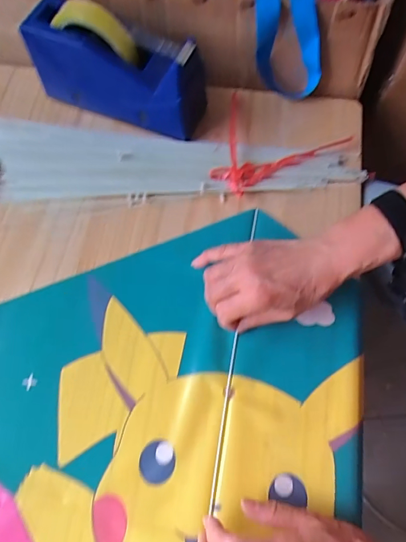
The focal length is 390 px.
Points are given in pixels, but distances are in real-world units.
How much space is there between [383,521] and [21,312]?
0.818 meters

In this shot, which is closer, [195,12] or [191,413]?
[191,413]

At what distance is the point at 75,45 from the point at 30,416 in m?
0.394

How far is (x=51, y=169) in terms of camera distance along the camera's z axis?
19.02 inches

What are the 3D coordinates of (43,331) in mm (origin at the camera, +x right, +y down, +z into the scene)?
(-162, 62, 398)

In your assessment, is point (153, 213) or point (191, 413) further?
point (153, 213)

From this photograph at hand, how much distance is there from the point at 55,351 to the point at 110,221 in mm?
164

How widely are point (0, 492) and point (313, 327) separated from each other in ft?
1.084

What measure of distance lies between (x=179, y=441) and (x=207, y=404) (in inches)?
1.65

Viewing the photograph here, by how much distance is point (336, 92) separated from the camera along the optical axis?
20.43 inches

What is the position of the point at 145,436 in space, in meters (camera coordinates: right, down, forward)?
(-0.054, 0.154, 0.360)

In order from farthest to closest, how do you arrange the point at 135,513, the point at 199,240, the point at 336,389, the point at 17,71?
the point at 17,71
the point at 199,240
the point at 336,389
the point at 135,513

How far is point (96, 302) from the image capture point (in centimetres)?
40.9

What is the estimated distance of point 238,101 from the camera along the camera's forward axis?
51.9cm

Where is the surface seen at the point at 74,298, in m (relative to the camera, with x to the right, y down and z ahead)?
(-0.134, 0.029, 0.409)

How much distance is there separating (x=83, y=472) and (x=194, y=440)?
4.10 inches

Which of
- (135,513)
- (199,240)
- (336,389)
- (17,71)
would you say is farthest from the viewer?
(17,71)

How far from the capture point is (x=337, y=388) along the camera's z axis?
1.214 feet

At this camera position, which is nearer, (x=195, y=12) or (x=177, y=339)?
(x=177, y=339)

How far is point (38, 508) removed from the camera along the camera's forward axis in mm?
338

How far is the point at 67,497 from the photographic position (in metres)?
0.342

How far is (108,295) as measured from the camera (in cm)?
41.2

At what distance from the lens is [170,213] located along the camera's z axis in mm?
472
